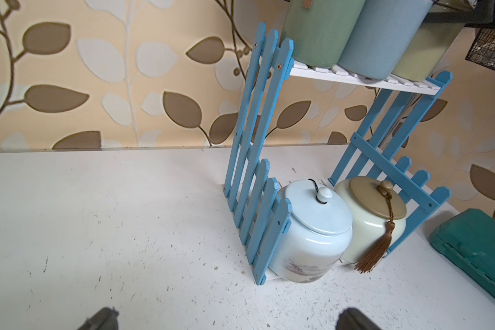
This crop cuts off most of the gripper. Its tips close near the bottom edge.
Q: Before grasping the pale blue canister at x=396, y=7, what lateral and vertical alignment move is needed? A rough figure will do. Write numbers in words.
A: Right: seven inches, up: six inches.
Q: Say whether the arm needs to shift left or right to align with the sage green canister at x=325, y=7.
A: Right.
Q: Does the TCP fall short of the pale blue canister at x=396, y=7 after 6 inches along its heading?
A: Yep.
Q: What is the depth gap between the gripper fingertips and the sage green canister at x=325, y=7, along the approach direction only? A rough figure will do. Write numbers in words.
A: Nine inches.
